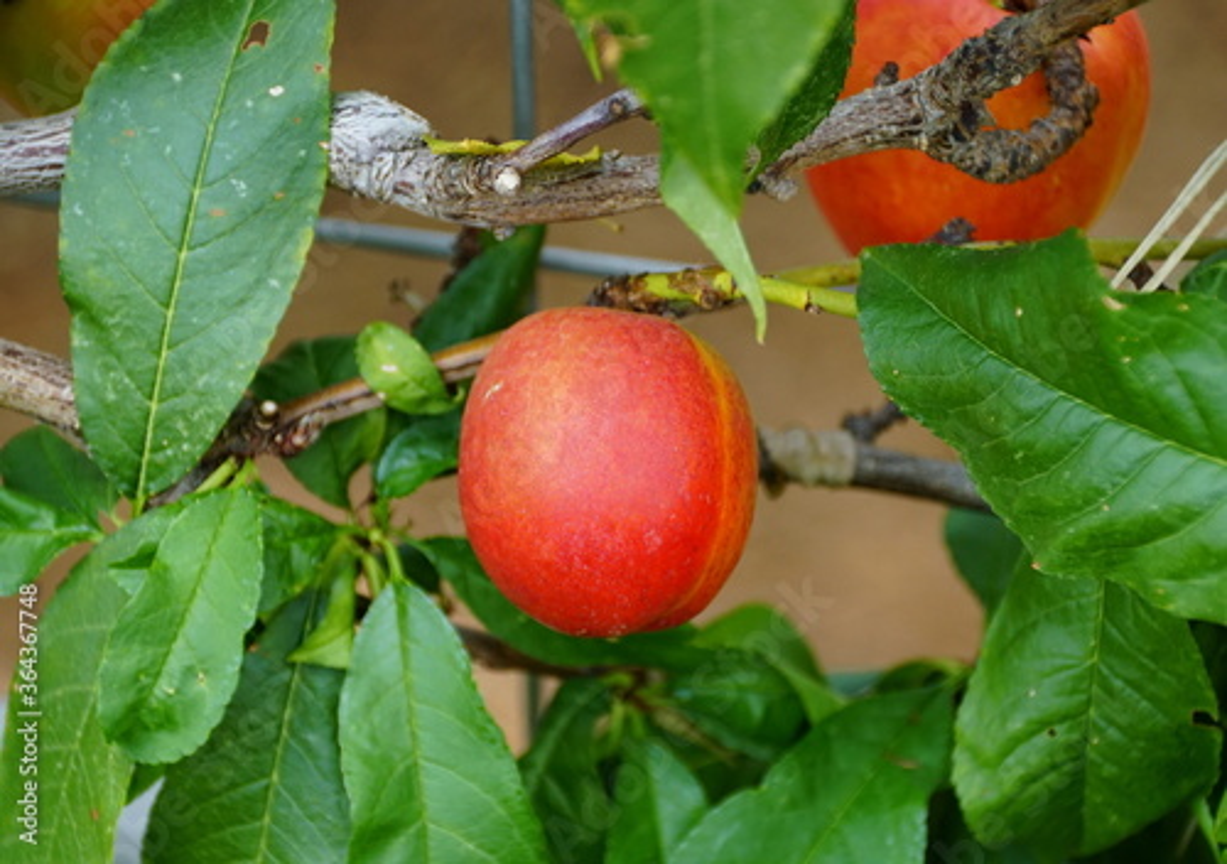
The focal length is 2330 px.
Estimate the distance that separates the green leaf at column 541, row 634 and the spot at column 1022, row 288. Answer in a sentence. The Euclidean distance from the green leaf at column 541, row 634 to the spot at column 1022, row 288 measures 142 millimetres.
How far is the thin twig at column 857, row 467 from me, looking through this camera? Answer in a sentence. As far as I can tell, the thin twig at column 857, row 467 is 573 millimetres from the camera.
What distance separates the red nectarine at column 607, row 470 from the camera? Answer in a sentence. The red nectarine at column 607, row 470 lies at roughly 419 millimetres from the camera.
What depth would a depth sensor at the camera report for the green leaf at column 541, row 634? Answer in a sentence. Measured from the camera, the green leaf at column 541, row 634 is 485 millimetres away.
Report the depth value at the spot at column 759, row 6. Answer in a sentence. From the lens, the spot at column 759, row 6 is about 294 millimetres away.
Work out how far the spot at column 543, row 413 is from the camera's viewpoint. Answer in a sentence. The distance from the camera to the spot at column 543, row 413 comes out to 424 millimetres.
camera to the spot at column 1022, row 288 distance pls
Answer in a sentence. The range from the camera to the spot at column 1022, row 288 is 391 millimetres.
